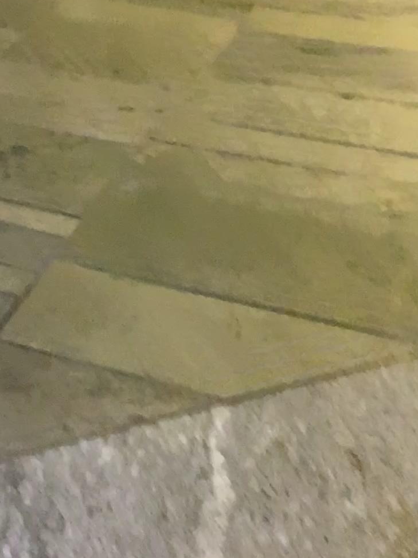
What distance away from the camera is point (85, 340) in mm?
1298

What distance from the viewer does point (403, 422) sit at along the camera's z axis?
1195mm

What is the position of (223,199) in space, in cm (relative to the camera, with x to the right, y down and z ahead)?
(2, -14, 160)

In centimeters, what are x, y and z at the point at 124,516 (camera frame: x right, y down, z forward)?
(-10, 28, 105)

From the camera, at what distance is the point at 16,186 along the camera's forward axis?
5.28 feet

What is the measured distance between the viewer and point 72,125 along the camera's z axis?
5.89 feet

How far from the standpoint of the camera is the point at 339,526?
1.06 meters

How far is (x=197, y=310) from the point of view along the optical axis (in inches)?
53.3

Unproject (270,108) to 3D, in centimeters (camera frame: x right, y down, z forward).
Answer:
(12, -34, 188)

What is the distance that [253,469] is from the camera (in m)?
1.12

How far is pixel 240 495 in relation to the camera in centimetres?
109

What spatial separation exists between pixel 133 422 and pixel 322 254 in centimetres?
47

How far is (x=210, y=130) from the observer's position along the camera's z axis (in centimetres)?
180
